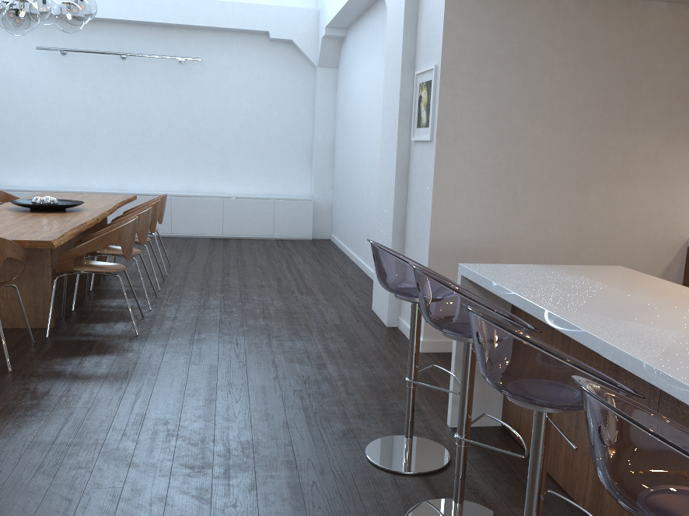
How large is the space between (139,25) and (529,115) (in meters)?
7.13

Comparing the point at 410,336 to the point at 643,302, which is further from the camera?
the point at 410,336

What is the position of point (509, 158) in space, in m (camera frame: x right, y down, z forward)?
(1.14, -0.69, 4.75)

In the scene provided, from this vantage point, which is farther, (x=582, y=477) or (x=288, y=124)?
(x=288, y=124)

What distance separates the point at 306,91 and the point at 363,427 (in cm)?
782

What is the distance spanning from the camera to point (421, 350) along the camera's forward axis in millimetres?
4867

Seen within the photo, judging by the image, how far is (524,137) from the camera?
15.6 feet

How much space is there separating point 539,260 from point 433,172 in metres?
1.02

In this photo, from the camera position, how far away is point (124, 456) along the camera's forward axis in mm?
3101

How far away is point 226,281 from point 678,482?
6.27m

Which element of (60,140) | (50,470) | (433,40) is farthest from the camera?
(60,140)

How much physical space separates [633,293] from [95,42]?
9.10 m

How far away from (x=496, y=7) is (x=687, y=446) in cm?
376

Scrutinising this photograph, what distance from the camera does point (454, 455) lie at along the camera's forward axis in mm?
3225

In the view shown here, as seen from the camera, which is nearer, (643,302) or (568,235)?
(643,302)

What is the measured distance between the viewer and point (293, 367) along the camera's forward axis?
4.42 meters

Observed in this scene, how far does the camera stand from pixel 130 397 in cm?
381

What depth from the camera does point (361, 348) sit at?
4.91 meters

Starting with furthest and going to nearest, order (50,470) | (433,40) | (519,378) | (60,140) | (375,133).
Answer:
(60,140) > (375,133) > (433,40) > (50,470) > (519,378)

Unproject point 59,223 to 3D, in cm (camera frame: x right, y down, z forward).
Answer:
(-212, -26, 520)

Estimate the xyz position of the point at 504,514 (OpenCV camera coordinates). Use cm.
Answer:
(64, 102, 271)

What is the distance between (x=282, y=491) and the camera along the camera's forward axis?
9.30ft

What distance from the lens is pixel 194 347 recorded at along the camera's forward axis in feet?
15.7
